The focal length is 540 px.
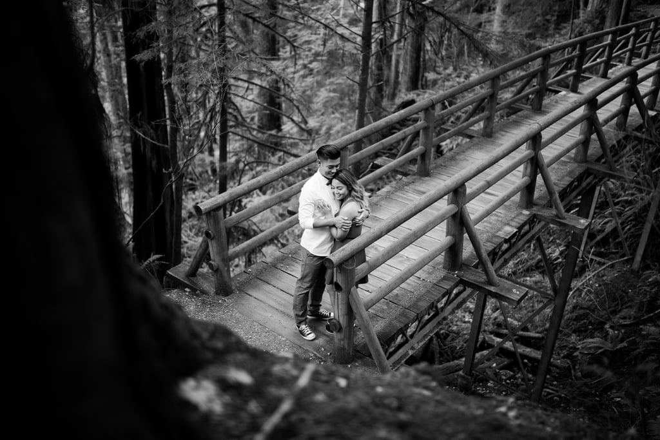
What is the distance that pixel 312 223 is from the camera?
4660mm

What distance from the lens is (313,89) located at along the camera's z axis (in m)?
14.5

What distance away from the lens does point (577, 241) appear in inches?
306

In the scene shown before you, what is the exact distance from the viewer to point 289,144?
12.6m

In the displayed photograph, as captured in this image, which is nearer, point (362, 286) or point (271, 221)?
point (362, 286)

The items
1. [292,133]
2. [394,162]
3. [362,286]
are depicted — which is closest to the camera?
[362,286]

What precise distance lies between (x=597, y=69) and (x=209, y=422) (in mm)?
16498

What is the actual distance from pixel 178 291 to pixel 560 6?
699 inches

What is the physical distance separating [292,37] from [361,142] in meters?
8.30

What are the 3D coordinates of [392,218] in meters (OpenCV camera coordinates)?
(0.59, -0.01, 5.13)

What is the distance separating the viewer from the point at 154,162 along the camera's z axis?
10.1m

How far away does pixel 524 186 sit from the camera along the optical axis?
724 cm

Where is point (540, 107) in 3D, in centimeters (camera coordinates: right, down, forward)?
(443, -237, 1136)

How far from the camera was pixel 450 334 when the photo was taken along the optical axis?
11617 millimetres

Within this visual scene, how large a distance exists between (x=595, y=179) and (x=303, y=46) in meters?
8.61

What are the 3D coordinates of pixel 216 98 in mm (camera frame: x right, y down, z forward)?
(-1735, -1858, 8234)

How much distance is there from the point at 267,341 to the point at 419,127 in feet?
13.8

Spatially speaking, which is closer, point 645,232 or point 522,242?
point 522,242

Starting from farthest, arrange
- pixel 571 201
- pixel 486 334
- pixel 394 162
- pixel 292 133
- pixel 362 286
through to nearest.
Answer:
pixel 292 133 → pixel 486 334 → pixel 571 201 → pixel 394 162 → pixel 362 286

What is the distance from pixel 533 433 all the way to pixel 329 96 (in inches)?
467

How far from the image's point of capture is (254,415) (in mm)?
1865

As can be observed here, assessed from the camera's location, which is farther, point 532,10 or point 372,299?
point 532,10

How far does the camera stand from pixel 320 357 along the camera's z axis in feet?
16.3
